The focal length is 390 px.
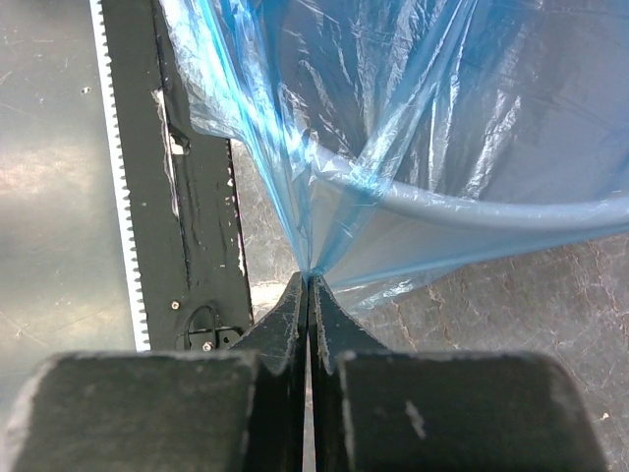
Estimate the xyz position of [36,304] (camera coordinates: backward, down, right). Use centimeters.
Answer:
(-41.7, 7.3, -30.2)

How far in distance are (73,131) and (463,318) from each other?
44.8 centimetres

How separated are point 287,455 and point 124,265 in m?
0.391

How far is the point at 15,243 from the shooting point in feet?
1.372

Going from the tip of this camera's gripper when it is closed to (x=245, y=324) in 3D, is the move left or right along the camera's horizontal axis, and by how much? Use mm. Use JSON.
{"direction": "left", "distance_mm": 67}

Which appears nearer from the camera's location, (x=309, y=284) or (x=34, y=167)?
(x=309, y=284)

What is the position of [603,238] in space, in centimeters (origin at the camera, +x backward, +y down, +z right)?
(-35.7, 0.1, 27.2)

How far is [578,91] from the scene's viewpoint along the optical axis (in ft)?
0.779

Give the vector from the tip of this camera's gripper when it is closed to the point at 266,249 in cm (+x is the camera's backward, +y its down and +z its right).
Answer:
(-24.2, -0.6, -4.5)

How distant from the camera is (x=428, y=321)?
1.232ft

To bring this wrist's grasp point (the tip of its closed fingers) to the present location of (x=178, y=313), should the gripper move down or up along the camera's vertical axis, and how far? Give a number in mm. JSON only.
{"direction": "down", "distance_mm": 61}

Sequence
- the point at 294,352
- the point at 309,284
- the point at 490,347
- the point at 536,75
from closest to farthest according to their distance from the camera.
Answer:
the point at 294,352 < the point at 309,284 < the point at 536,75 < the point at 490,347

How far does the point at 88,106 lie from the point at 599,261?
21.05 inches

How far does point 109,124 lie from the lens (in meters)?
0.404

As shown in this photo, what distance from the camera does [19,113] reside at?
41.6 cm

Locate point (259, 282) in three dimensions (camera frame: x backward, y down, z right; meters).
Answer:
(-0.393, 0.046, -0.054)

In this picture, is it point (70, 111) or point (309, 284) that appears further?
point (70, 111)

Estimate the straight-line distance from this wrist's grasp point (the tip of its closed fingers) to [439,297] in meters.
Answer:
0.260

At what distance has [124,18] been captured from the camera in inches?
15.74

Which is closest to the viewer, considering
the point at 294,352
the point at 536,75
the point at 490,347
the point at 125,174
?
the point at 294,352

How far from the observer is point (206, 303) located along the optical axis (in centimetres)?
39.6

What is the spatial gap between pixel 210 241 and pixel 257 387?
14.66 inches

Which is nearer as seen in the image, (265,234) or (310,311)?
(310,311)

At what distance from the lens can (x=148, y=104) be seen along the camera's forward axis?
399mm

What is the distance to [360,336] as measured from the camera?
8.7 cm

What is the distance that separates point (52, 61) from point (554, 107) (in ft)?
1.566

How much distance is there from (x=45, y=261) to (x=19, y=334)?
87mm
